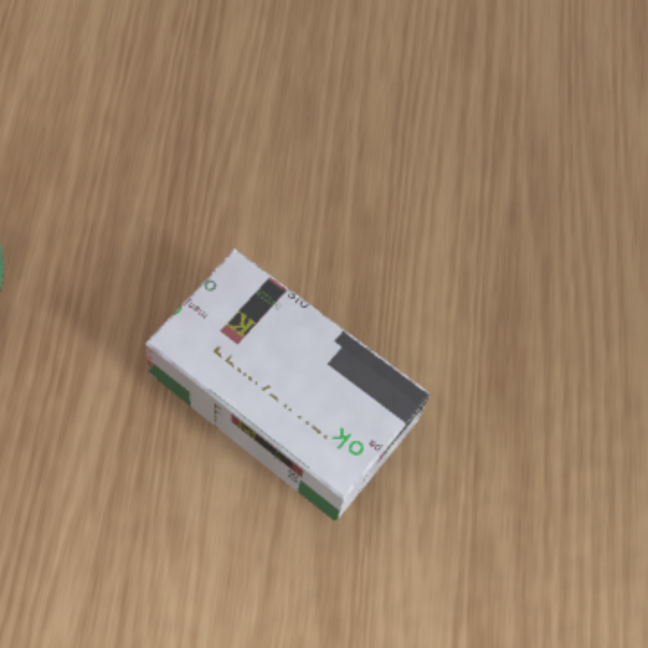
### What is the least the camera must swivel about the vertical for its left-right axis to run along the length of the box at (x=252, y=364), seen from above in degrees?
38 degrees

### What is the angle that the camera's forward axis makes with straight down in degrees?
25 degrees

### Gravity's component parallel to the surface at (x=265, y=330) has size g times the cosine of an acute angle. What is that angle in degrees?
90 degrees

